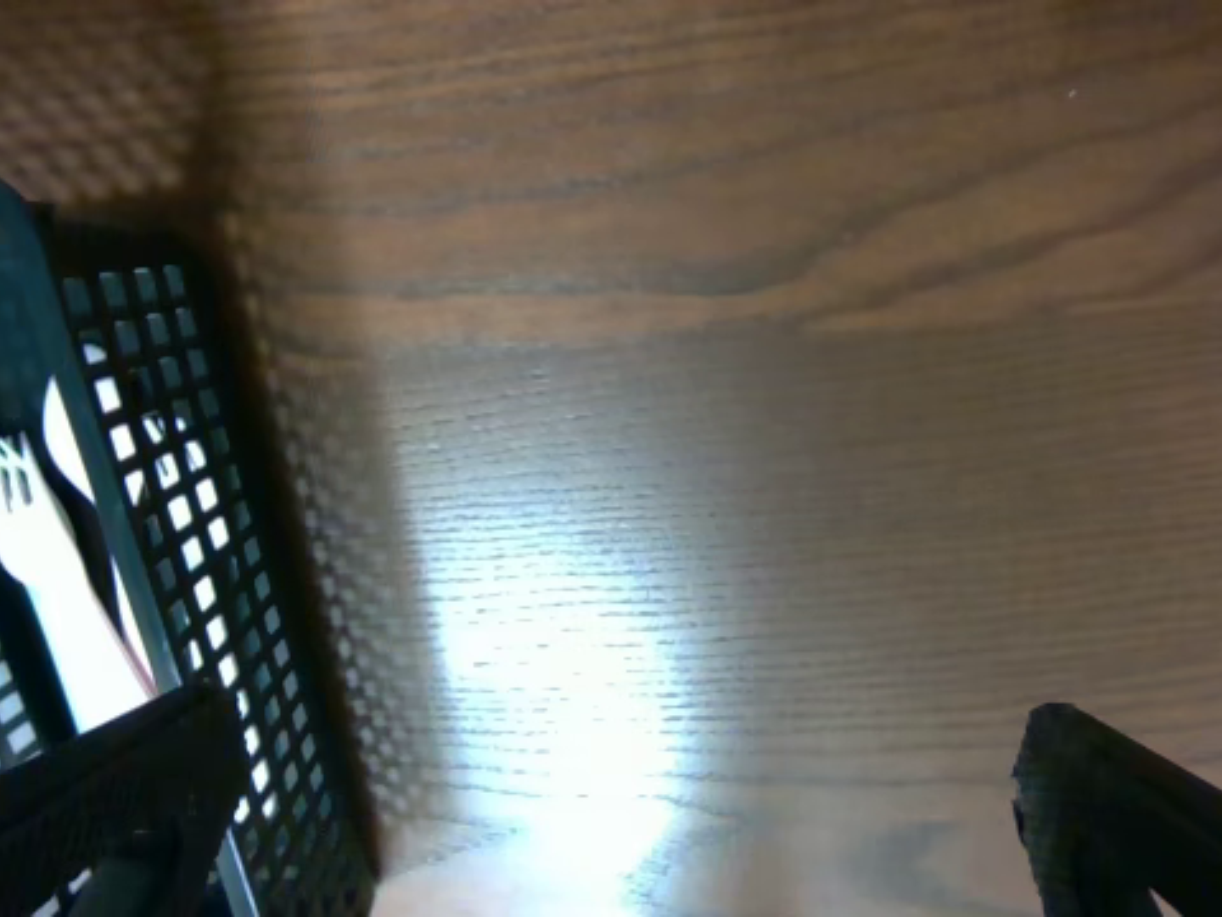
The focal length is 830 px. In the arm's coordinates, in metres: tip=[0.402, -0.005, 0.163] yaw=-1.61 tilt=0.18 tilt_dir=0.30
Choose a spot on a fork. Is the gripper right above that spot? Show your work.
Fork: pixel (29, 531)
Going straight down, the gripper lands at: (660, 425)
Error right in the picture ≈ -0.210 m
Error up in the picture ≈ -0.038 m
Picture right, in the arm's axes = (cos(yaw), sin(yaw)) = (cos(-1.61), sin(-1.61)) = (-0.039, -0.999)
Picture up, in the arm's axes = (-sin(yaw), cos(yaw)) = (0.999, -0.039)
Move = error right · picture right + error up · picture up = -0.210 · (-0.039, -0.999) + (-0.038) · (0.999, -0.039) = (-0.030, 0.211) m
New position = tip + move = (0.402, -0.005) + (-0.030, 0.211) = (0.372, 0.206) m
Length of the move = √((-0.030)² + 0.211²) = 0.213 m
Lined up (within 0.02 m)? 0.213 ≥ 0.02, so no
